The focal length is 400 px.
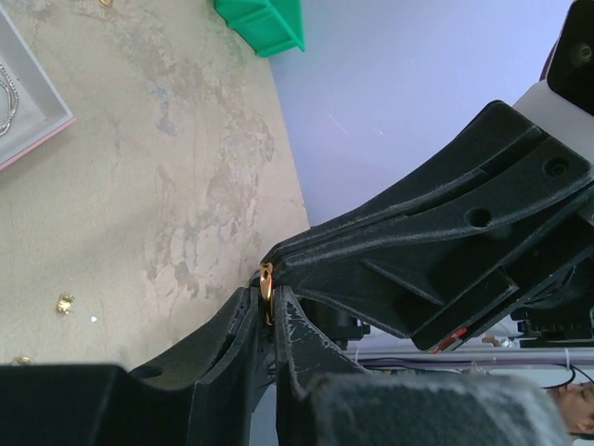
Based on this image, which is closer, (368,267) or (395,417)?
(395,417)

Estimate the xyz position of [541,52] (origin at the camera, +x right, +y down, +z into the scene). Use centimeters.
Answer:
(37.8, -26.3, 62.3)

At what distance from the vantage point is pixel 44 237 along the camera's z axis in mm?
302

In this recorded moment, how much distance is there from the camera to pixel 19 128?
0.289 m

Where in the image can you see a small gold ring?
(265, 283)

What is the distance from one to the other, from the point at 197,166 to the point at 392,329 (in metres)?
0.381

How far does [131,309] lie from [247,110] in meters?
0.383

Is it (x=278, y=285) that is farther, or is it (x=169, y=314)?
(x=169, y=314)

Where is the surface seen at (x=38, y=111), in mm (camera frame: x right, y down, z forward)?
(-202, -86, 304)

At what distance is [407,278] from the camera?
16.6 cm

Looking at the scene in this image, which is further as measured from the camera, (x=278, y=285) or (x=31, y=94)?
(x=31, y=94)

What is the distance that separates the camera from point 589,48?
15.7cm

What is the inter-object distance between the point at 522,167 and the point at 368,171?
62.5 centimetres

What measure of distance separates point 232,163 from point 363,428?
22.21 inches

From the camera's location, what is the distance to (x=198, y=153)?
0.502 meters

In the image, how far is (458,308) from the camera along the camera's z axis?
0.172 m

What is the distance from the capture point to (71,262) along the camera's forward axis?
320 millimetres

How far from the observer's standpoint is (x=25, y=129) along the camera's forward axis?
0.293 m
